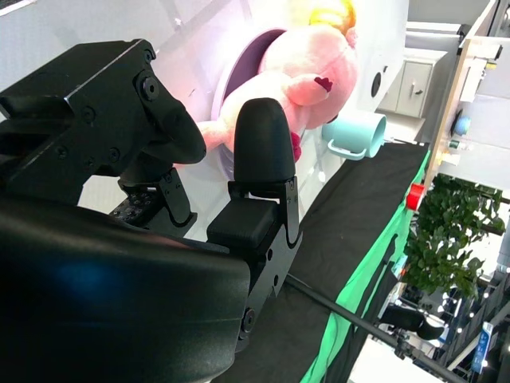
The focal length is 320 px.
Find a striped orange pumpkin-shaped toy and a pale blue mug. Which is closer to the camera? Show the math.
Striped orange pumpkin-shaped toy: pixel (331, 12), depth ≈ 40.3 cm
Pale blue mug: pixel (358, 132), depth ≈ 52.3 cm
Compare the depths: 40.3 < 52.3
Closer to the camera: striped orange pumpkin-shaped toy
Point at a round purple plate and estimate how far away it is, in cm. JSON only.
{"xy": [238, 73], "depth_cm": 34.3}
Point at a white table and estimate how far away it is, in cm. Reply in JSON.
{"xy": [120, 25], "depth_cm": 23.2}
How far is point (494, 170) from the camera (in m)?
2.218
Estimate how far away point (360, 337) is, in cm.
108.2
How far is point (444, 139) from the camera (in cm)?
207.3
